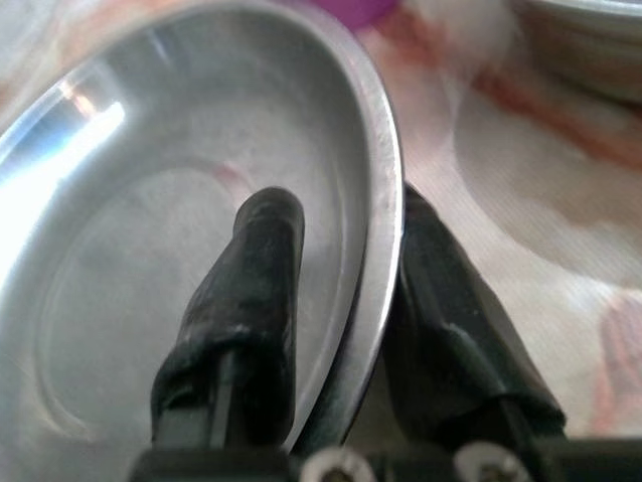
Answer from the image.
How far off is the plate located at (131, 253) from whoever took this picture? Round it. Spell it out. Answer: Fifteen centimetres
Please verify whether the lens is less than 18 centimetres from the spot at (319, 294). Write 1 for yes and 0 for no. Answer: 1
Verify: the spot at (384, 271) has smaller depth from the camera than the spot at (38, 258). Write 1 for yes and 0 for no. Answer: 1
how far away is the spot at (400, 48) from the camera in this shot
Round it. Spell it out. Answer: Fifteen centimetres
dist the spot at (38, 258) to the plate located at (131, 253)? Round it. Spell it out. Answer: Five centimetres
